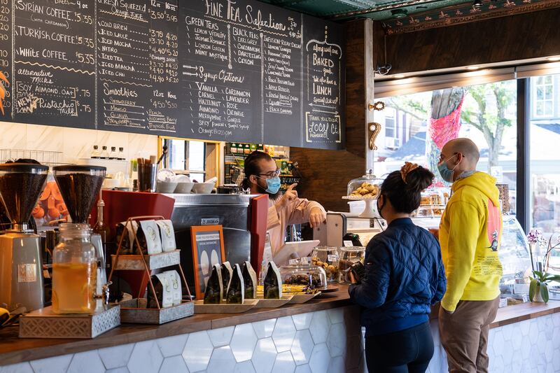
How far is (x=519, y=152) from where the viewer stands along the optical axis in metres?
6.47

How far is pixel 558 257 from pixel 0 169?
5962 millimetres

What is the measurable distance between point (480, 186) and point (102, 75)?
278 centimetres

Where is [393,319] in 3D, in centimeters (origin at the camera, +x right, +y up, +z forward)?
(47, -56, 267)

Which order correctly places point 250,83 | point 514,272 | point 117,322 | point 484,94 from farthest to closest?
point 484,94, point 250,83, point 514,272, point 117,322

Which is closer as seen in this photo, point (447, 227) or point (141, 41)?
point (447, 227)

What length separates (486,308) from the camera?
346 centimetres

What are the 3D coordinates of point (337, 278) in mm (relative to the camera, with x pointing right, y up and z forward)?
(305, -485, 3381)

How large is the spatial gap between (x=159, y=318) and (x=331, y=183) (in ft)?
15.8

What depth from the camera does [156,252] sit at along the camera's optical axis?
7.17 ft

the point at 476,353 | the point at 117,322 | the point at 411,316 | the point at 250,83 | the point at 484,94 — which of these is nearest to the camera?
the point at 117,322

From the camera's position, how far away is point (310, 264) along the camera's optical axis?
307 cm

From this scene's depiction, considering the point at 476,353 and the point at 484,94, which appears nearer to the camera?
the point at 476,353

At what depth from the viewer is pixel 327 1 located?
5.84 m

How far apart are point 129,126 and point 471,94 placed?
12.9ft

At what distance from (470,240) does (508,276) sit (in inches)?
58.6

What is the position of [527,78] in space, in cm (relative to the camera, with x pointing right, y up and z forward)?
(242, 106, 627)

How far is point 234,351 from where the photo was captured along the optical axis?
94.3 inches

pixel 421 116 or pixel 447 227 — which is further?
pixel 421 116

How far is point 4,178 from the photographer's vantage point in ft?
6.82

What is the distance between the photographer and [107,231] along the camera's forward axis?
2.42m

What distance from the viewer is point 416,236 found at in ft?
8.96

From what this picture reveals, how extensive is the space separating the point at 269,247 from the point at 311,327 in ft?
2.67
